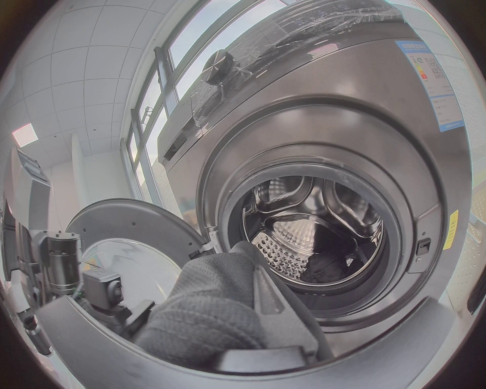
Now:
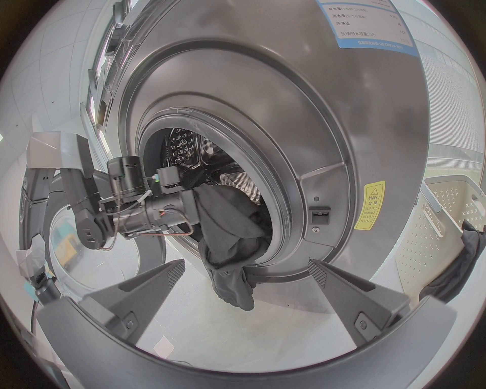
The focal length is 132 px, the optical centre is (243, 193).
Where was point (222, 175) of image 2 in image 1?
[275, 223]
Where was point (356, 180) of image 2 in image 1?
[446, 212]
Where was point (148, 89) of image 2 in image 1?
[277, 131]
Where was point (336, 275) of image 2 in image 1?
on the gripper
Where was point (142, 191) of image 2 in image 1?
moved
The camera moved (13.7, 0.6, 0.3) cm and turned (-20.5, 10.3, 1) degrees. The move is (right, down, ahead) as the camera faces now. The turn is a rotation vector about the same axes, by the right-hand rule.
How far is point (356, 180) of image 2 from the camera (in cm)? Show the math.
In image 1: (446, 212)
Lens distortion: too large to triangulate
Depth by eye ≈ 8.4 cm
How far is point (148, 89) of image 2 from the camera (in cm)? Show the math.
In image 1: (277, 131)
Lens distortion: too large to triangulate
Depth by eye ≈ 11.7 cm
